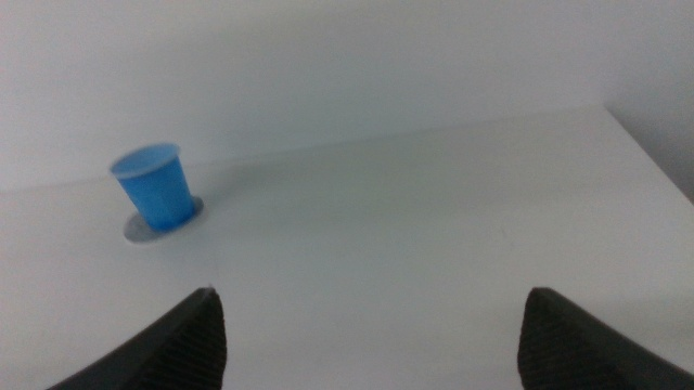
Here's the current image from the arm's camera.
Forward distance along the gripper's pointing direction, fingertips to the cup at (171, 209)? Use cm. Format: JSON
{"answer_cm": 38.7}
In the left-right direction, how far is the cup at (171, 209) from the fingers? Use cm. Format: JSON Positive means right.
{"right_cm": -19.4}
